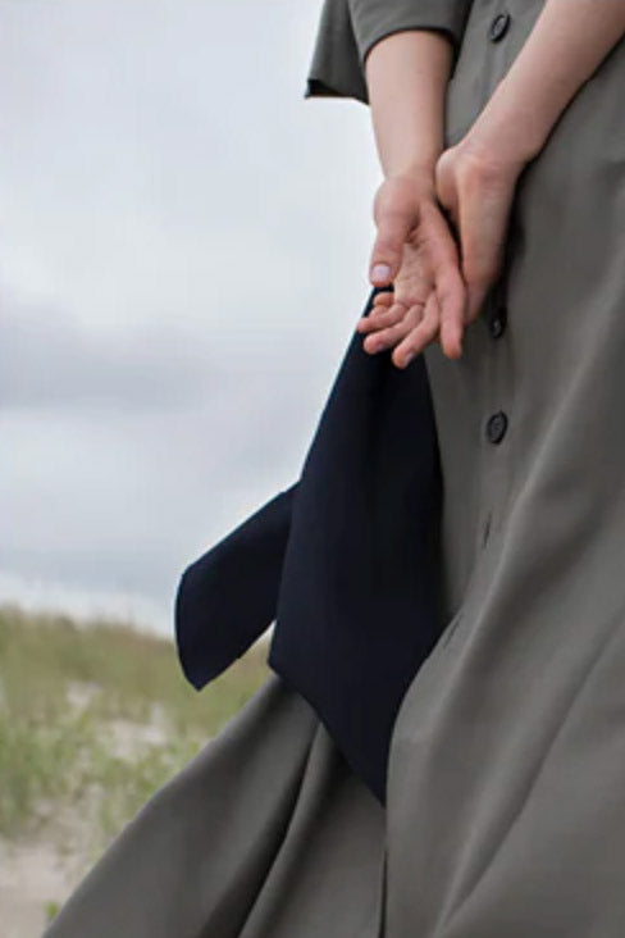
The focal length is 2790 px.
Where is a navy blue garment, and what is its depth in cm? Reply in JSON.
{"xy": [337, 561], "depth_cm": 249.4}
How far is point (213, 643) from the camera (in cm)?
265.8
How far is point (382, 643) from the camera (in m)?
2.469
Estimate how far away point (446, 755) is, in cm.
229.4
